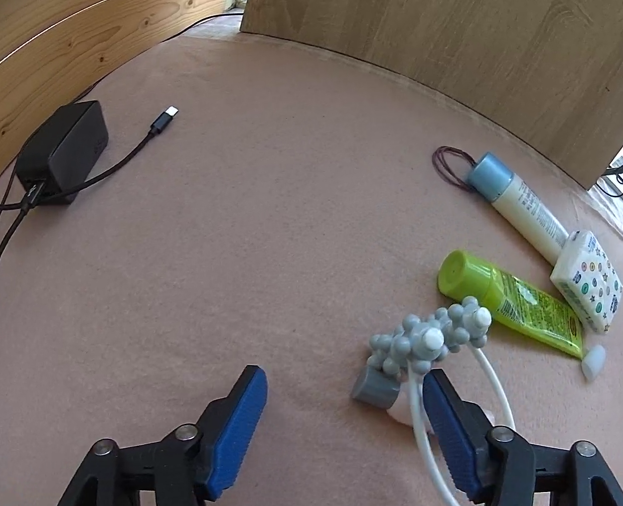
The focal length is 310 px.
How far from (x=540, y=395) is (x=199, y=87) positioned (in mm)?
350

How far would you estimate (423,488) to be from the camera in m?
0.105

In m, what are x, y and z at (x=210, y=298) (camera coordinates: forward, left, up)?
(0.139, 0.048, -0.020)

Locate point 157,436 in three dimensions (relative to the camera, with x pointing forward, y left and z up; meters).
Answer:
(0.101, 0.068, -0.074)

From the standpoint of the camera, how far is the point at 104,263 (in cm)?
13.7

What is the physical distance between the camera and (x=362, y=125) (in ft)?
0.768

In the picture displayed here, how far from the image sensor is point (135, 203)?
0.159m

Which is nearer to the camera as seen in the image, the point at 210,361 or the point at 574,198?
the point at 210,361

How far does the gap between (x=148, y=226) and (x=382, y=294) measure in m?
0.132

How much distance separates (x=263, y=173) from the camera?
0.609 feet

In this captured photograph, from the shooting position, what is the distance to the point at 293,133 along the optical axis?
0.212 meters

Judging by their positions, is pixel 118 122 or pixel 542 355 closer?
pixel 542 355

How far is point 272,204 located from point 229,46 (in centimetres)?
25.4

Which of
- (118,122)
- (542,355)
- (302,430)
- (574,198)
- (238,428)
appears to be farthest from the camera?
(574,198)

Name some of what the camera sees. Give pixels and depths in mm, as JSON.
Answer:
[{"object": "grey knobbed rollers", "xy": [435, 336], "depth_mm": 99}]

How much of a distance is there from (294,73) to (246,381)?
0.902 ft

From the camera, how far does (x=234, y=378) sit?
0.121 m

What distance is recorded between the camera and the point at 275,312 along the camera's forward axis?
0.141 metres
